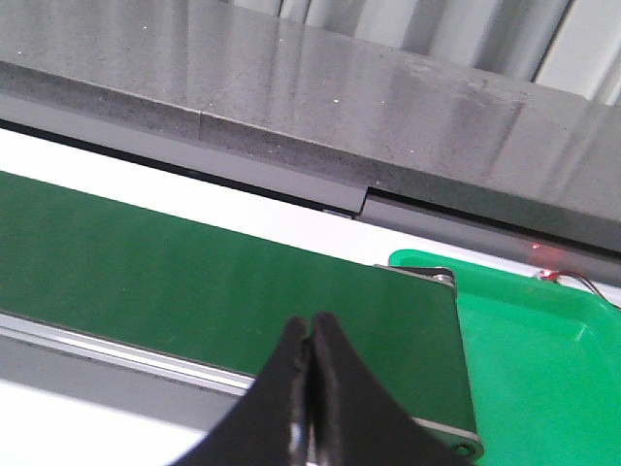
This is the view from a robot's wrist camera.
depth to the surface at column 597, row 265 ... 60.7 cm
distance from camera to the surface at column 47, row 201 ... 42.0 cm
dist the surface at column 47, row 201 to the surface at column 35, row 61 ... 27.6 cm
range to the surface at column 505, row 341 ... 49.5 cm
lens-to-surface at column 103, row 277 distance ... 35.9 cm
